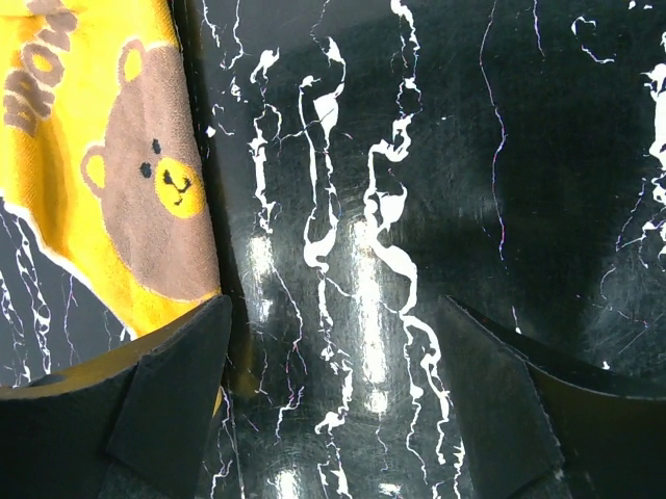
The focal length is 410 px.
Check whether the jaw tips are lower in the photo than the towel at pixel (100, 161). yes
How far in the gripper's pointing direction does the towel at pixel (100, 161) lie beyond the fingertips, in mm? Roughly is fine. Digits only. 152
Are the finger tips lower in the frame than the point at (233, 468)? no
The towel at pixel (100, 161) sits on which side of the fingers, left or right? left
